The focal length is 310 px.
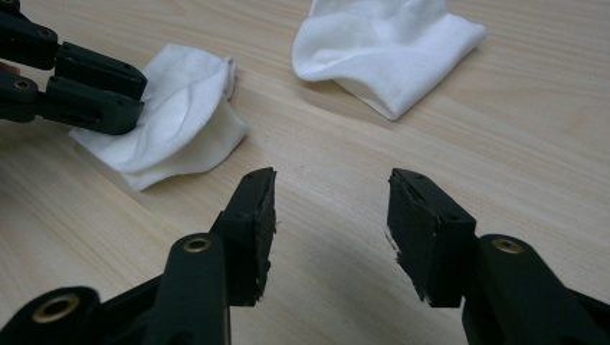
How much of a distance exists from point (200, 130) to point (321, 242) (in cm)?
7.2

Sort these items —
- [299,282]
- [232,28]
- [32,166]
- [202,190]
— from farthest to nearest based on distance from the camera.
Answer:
[232,28] > [32,166] > [202,190] > [299,282]

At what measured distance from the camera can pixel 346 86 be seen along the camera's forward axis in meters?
0.17

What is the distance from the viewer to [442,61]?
16.6 centimetres

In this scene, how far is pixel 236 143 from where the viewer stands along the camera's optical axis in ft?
0.53

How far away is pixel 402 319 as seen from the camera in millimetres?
112

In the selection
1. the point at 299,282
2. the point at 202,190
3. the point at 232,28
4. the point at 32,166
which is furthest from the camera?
the point at 232,28

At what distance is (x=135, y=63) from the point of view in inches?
8.46

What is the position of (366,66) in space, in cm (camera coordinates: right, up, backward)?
(3.2, 5.4, -16.1)

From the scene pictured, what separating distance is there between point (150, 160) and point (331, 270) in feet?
0.30

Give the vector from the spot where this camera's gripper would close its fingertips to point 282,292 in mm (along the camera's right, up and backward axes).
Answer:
(-17, -40, -9)

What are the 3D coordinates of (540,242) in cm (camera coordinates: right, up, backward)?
(9.2, -2.7, -12.1)

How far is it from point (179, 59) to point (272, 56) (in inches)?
2.24

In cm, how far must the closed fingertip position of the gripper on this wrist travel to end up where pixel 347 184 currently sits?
3.4

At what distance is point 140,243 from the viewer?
0.14m

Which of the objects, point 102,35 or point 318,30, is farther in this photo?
point 102,35

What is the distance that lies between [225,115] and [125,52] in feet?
0.43

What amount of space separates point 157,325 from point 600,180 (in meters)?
0.17

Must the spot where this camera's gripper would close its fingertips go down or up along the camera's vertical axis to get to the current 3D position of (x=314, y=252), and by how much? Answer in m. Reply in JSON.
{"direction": "down", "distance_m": 0.026}

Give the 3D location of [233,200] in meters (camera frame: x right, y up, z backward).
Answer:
(-0.017, -0.007, -0.077)

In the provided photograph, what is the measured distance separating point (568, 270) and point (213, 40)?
23.1 centimetres

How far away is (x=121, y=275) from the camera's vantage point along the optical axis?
13.3 cm

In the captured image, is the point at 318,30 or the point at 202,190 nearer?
the point at 202,190

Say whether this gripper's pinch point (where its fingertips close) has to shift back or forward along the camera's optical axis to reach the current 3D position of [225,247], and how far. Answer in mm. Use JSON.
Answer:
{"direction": "back", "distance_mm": 43}

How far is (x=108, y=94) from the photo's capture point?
0.501ft

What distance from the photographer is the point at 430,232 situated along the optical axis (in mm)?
71
